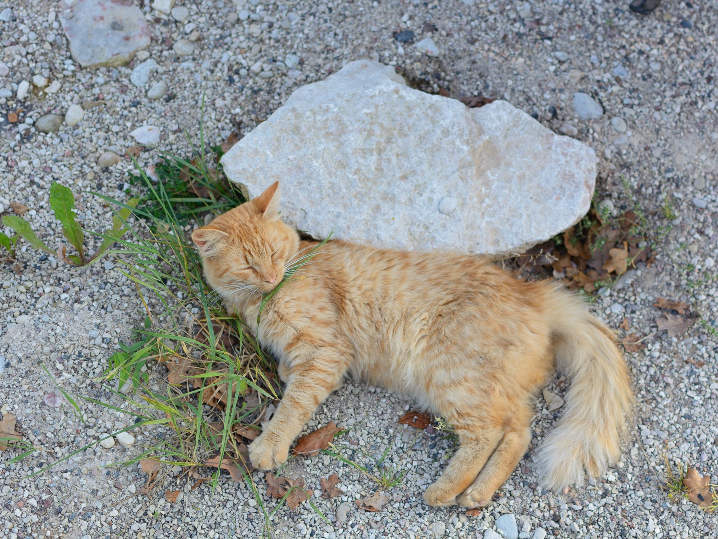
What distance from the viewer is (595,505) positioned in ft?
10.8

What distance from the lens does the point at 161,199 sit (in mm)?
3882

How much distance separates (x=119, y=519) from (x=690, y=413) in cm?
332

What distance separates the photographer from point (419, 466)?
3446mm

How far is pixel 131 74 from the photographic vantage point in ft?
14.3

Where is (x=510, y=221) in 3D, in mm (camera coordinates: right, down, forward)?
(974, -306, 3803)

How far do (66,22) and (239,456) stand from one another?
11.2 feet

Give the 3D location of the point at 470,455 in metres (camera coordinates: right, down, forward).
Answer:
(0.62, 1.03, 3.30)

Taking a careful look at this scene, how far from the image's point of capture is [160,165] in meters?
4.02

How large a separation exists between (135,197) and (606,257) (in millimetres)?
3196

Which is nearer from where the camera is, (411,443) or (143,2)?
(411,443)

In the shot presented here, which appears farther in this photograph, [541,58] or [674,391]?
[541,58]

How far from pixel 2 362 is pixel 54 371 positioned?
30 cm

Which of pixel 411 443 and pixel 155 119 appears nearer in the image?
pixel 411 443

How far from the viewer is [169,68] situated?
4.39 metres

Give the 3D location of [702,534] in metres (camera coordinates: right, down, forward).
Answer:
(1.85, 1.42, 3.20)

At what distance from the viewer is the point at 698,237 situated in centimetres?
401

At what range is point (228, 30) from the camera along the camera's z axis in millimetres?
4481

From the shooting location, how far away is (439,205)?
378cm

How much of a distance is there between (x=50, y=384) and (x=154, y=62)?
8.03 ft

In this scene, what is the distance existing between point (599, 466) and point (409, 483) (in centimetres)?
106
